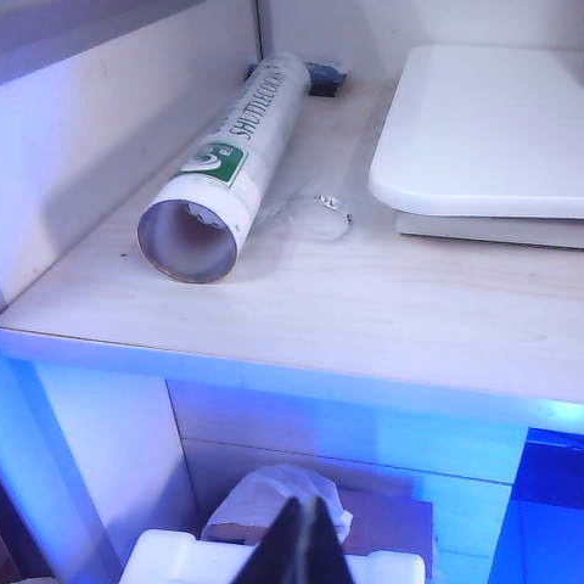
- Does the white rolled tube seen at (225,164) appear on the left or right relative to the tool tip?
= left
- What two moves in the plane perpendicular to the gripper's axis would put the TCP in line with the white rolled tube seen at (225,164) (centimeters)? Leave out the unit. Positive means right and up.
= (-9.7, -3.7)
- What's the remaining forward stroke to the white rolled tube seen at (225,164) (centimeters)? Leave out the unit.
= 34.2
